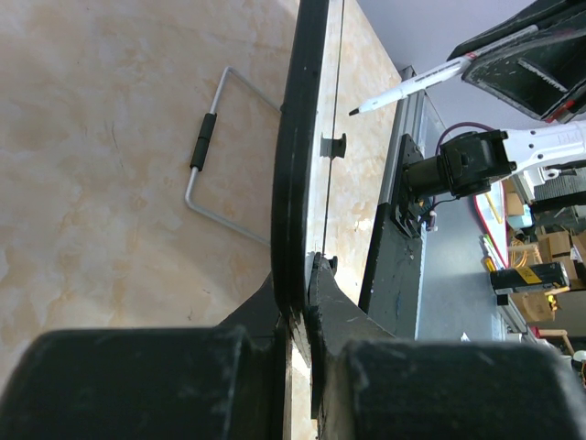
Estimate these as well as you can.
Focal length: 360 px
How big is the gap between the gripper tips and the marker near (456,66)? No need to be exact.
7 inches
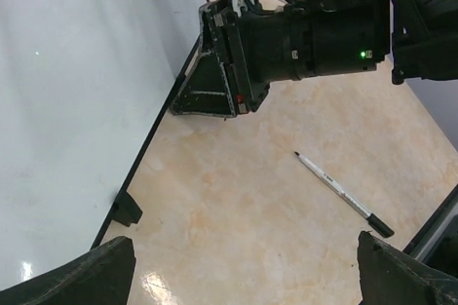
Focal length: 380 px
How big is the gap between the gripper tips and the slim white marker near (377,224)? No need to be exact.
15 inches
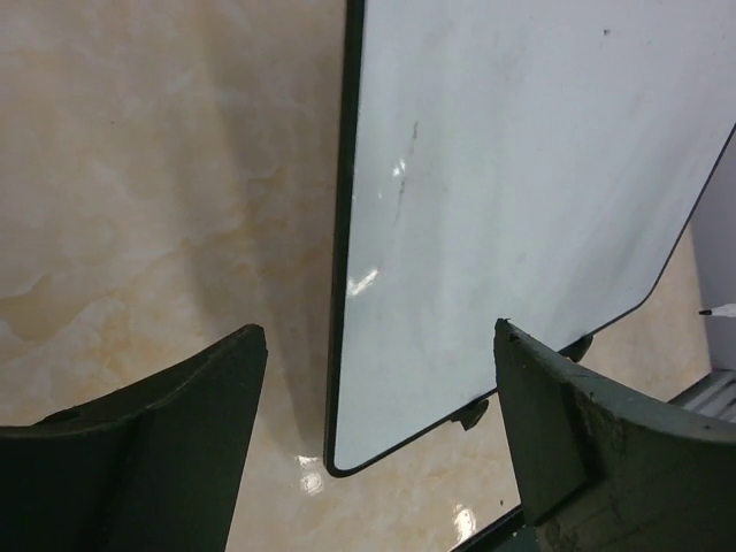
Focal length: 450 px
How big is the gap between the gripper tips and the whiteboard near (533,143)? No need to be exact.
6 inches
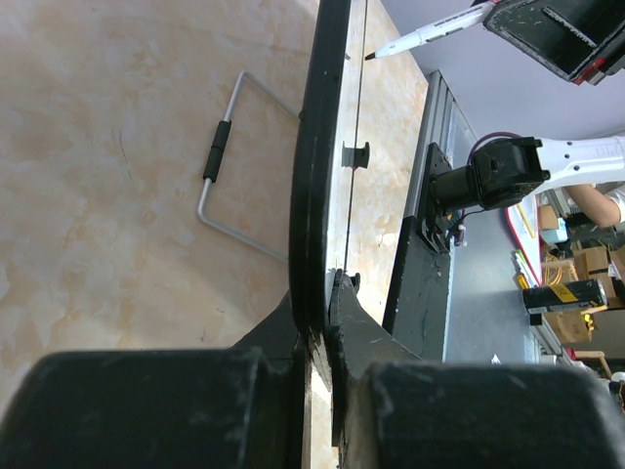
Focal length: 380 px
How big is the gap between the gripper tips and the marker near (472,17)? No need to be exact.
8 inches
